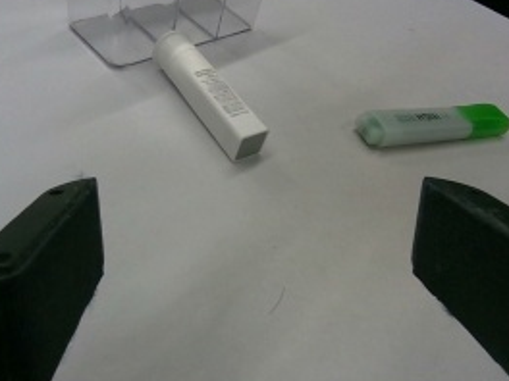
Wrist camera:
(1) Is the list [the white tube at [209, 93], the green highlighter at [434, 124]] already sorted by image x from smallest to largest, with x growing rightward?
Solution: Yes
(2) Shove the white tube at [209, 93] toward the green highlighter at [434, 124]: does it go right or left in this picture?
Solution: Right
